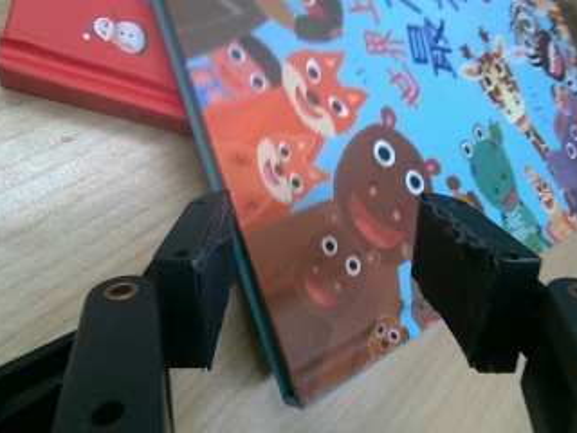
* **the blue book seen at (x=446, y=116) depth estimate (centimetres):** 16.4
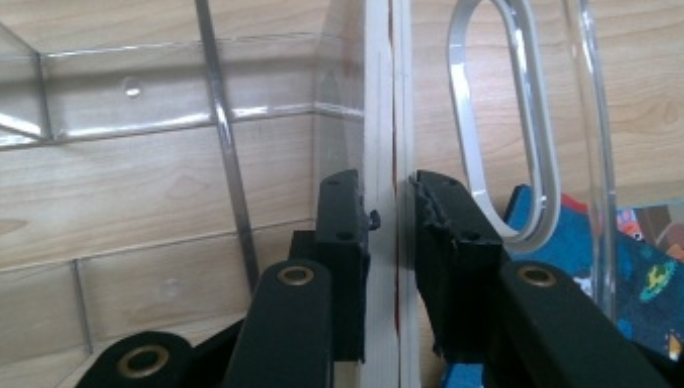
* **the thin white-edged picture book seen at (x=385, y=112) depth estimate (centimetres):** 9.3
